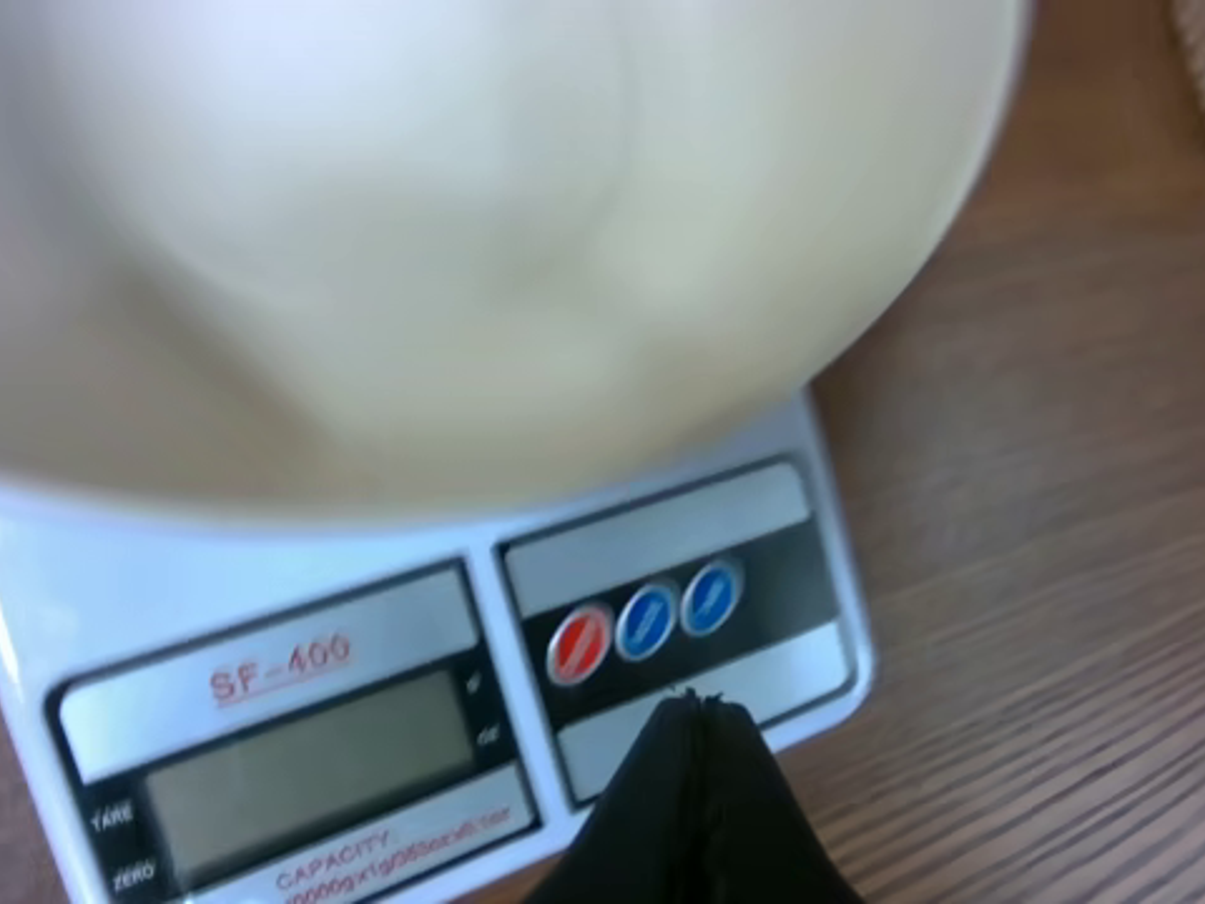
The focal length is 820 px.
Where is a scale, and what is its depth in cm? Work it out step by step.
Location: (327, 714)
Edges: (5, 713), (864, 624)
Size in the image = √((864 - 5)² + (713 - 624)²) = 864 px
Real size ≈ 15.6 cm
Distance = focal length · real size / size in the image = 820 · 15.6 / 864 = 14.8 cm
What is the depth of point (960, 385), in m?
0.221
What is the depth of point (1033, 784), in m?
0.212
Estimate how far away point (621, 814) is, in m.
0.066
